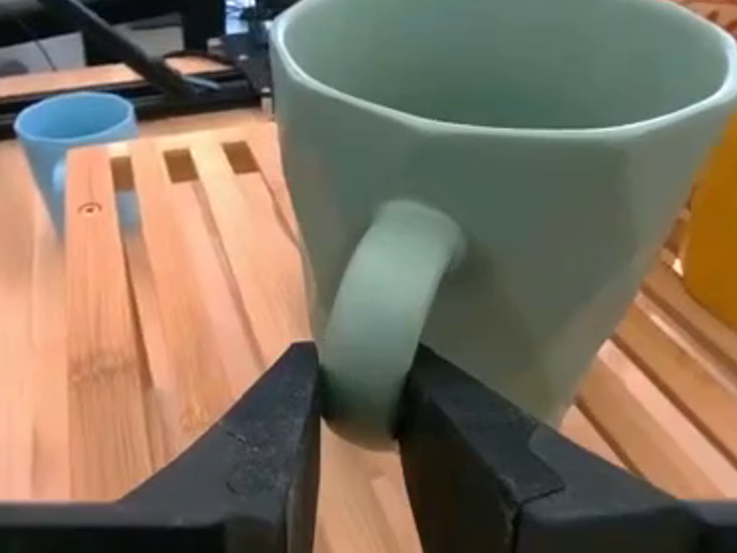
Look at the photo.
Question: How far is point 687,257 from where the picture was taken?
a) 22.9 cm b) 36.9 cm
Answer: a

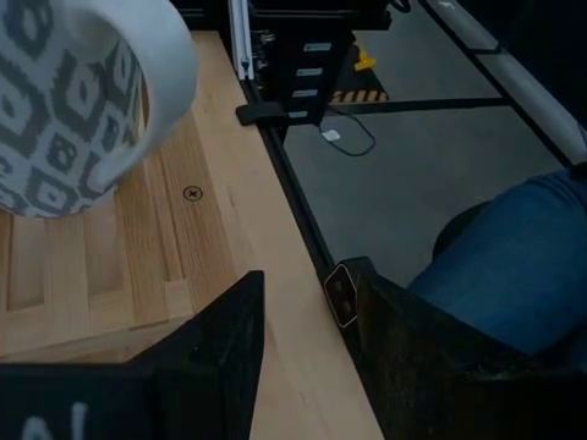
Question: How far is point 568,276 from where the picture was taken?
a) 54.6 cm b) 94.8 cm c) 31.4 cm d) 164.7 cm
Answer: a

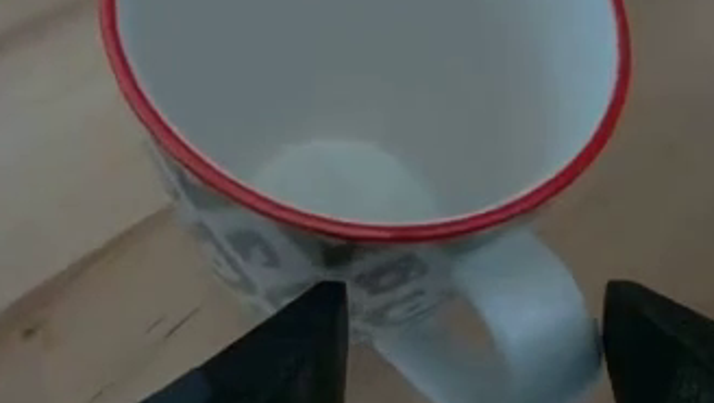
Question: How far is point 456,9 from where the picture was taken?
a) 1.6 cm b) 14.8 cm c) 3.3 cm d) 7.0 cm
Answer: b

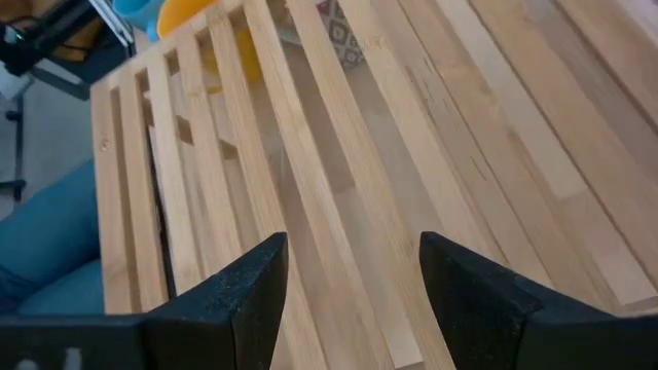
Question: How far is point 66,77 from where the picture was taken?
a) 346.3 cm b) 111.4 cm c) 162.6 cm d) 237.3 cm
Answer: b

